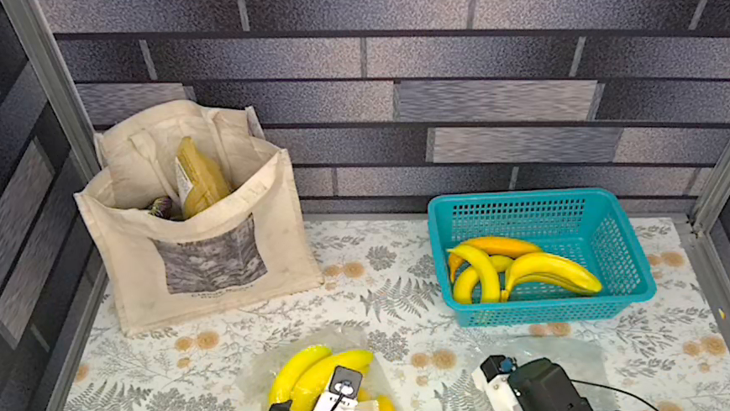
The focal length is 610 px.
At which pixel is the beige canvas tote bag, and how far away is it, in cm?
(255, 245), 98.6 cm
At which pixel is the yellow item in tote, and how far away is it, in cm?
(209, 182), 95.7 cm
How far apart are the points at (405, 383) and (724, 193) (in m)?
0.743
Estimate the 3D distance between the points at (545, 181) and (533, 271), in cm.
24.7
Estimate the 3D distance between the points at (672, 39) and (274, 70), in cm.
65.6
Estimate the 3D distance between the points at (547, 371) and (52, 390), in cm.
83.9
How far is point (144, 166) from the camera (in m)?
1.017
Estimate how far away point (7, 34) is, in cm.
91.8
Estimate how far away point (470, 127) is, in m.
1.104
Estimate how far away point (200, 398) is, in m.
0.980
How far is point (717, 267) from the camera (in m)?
1.221
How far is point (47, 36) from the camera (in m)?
0.959
